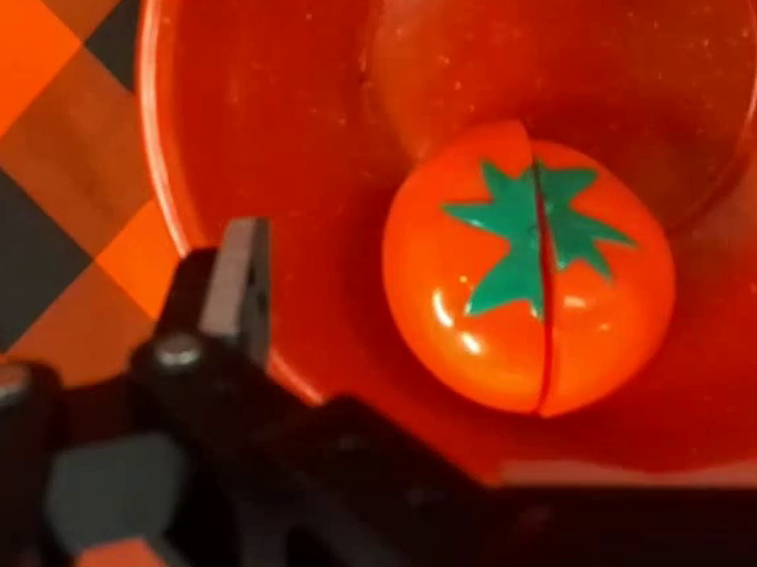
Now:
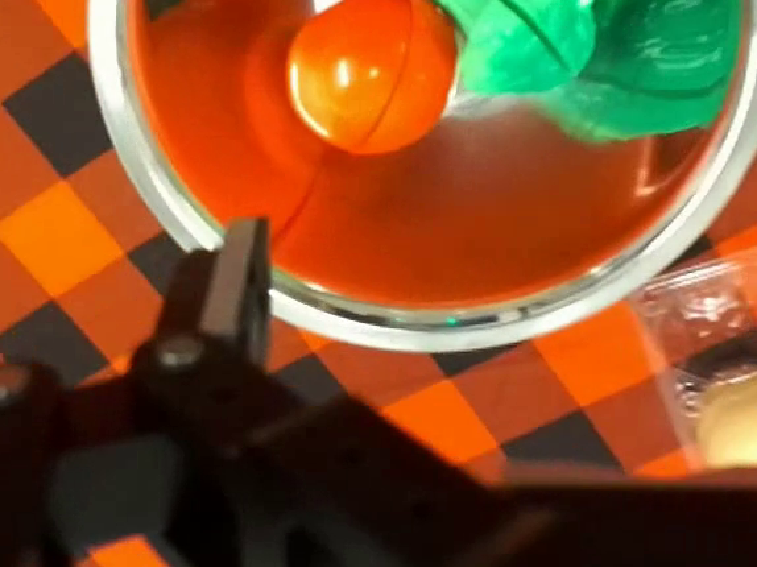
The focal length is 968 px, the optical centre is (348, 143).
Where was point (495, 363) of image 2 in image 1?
out of view
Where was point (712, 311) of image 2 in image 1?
out of view
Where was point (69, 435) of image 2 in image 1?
on the gripper
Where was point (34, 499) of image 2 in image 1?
on the gripper
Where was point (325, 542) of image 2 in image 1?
on the gripper
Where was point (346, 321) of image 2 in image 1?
out of view
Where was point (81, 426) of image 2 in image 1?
on the gripper
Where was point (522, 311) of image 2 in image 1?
out of view
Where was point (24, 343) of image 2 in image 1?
out of view
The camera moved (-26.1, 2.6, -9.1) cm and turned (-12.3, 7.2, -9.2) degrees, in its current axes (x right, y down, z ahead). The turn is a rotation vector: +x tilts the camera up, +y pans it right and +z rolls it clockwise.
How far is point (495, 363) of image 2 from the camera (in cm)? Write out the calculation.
Match in image 1: out of view, so can't triangulate
Estimated depth: about 41.1 cm
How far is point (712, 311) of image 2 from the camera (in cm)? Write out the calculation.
Match in image 1: out of view, so can't triangulate
Estimated depth: about 38.2 cm
